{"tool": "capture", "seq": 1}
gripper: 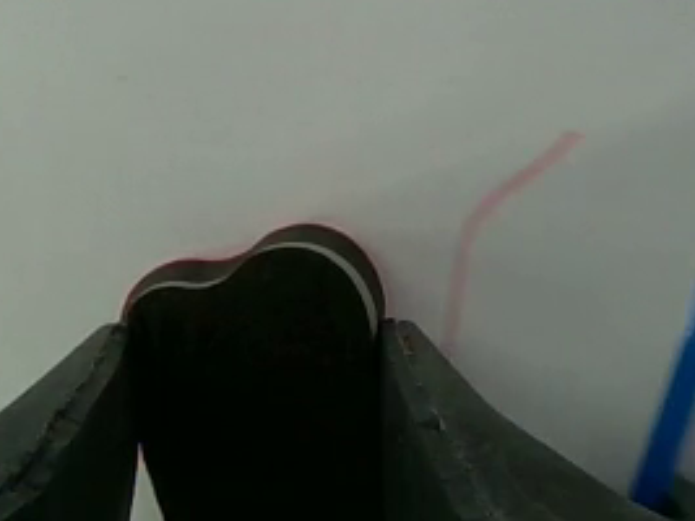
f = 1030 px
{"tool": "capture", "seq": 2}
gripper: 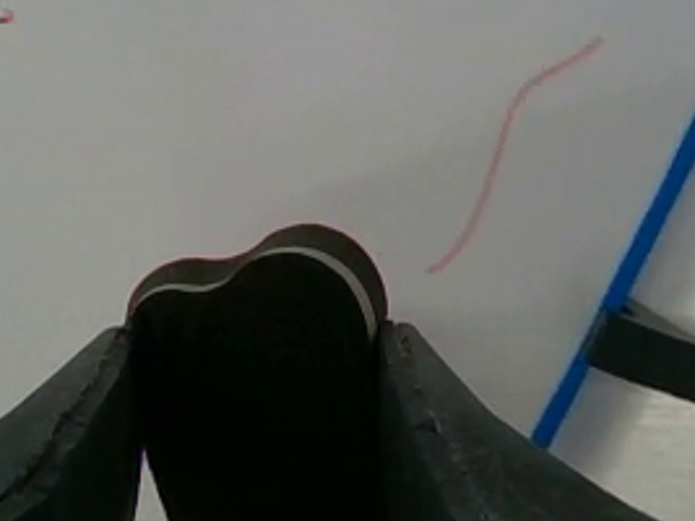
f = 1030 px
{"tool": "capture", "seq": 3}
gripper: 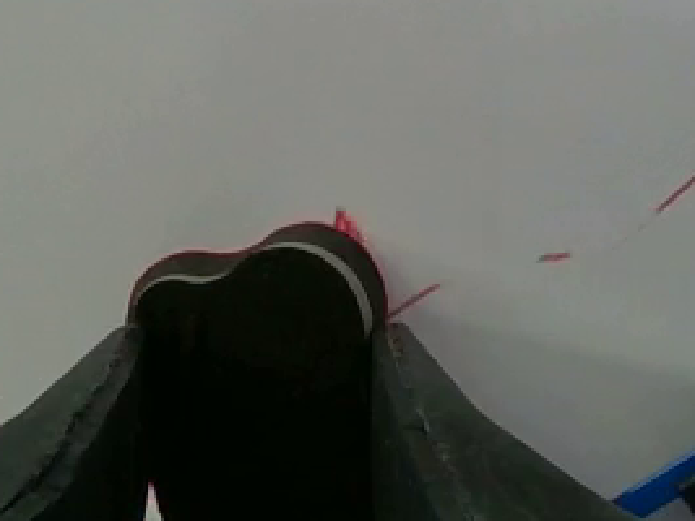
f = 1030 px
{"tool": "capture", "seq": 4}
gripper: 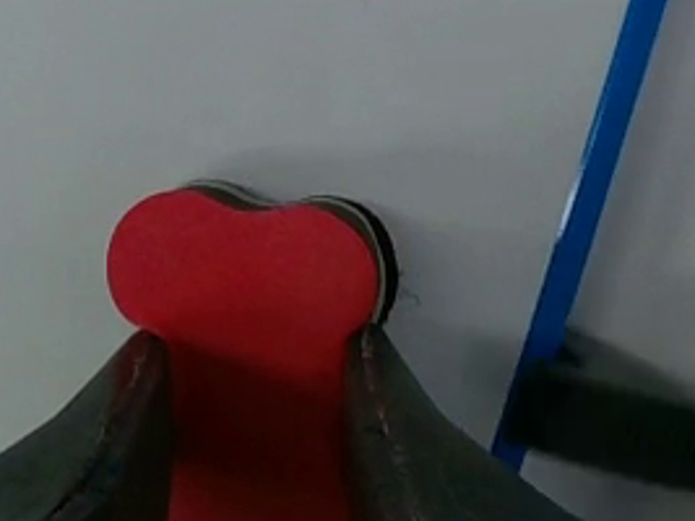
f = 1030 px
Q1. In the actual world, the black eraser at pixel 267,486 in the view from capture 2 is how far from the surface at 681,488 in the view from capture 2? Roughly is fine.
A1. Around 0.13 m.

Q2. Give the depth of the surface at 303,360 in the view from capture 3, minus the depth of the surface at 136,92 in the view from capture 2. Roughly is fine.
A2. -0.06 m.

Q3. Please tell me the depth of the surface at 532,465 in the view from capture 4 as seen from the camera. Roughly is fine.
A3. Around 0.18 m.

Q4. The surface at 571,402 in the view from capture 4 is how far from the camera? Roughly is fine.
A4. Around 0.16 m.

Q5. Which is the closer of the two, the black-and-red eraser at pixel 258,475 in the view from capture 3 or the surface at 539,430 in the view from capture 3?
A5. The black-and-red eraser at pixel 258,475 in the view from capture 3.

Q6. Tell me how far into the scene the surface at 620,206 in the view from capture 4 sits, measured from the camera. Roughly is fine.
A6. Around 0.18 m.

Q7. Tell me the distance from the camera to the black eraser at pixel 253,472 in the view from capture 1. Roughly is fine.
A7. Around 0.14 m.

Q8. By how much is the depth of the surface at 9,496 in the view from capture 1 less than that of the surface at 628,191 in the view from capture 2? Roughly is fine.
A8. 0.14 m.

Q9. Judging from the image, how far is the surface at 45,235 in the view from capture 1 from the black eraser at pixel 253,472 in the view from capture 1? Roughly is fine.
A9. Around 0.04 m.

